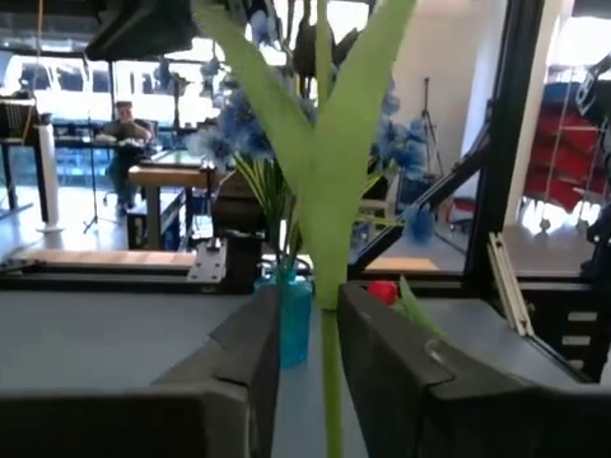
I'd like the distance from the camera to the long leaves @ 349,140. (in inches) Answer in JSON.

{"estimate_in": 4.5}

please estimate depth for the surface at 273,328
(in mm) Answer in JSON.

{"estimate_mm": 79}

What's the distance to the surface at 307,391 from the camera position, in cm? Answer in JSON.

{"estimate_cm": 40.1}

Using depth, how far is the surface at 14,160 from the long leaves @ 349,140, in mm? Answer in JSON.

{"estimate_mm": 4646}

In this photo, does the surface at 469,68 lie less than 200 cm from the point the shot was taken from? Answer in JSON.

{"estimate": false}

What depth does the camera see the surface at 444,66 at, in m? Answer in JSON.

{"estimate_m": 4.555}

